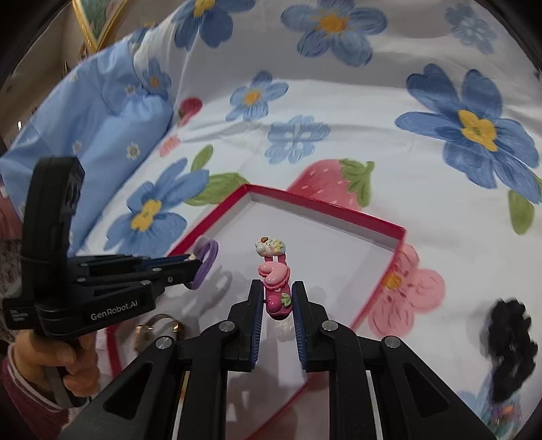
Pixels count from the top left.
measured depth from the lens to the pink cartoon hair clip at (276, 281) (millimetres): 127
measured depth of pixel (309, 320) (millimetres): 82
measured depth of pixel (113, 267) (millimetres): 146
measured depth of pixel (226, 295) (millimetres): 197
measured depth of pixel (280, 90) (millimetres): 340
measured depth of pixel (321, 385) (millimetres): 116
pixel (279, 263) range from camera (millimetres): 138
